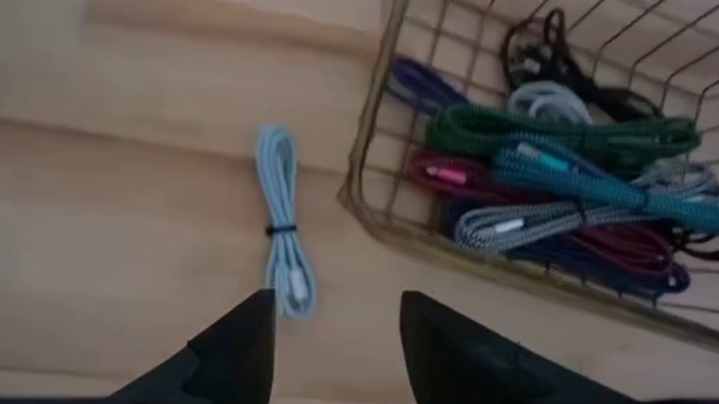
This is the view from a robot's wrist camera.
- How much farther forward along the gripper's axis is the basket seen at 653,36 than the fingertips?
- 25.5 cm
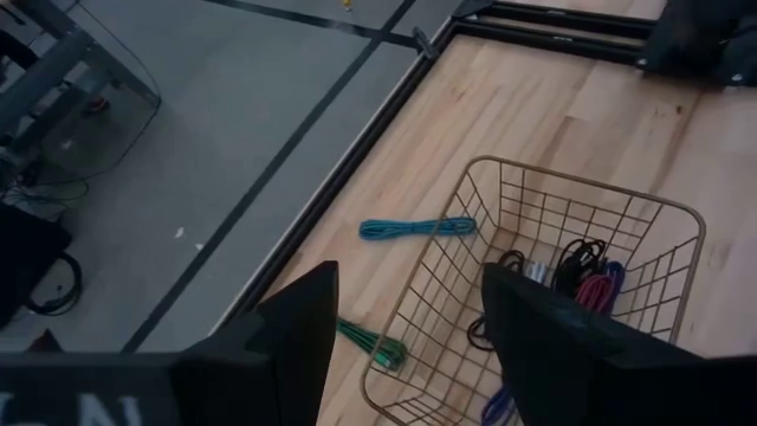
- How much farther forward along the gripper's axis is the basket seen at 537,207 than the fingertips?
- 35.1 cm
